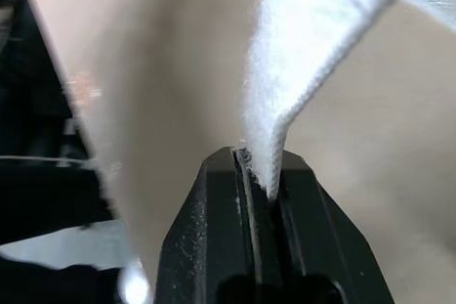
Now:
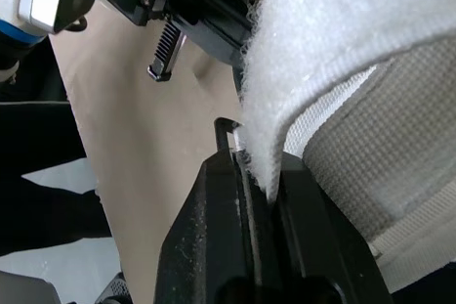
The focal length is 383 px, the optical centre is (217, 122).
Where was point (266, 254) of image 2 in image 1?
on the gripper
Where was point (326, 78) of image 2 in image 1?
moved
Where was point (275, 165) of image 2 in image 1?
on the gripper
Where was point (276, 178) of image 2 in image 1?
on the gripper
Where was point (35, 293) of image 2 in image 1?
out of view
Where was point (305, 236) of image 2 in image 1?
on the gripper
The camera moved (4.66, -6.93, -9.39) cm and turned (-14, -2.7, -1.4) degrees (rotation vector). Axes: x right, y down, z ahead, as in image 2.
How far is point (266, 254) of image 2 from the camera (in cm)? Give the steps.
Match in image 1: it moves with the camera, so can't triangulate
Depth ≈ 6.0 cm
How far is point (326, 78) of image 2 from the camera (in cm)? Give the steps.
Match in image 1: it moved, so can't triangulate
Depth ≈ 5.7 cm
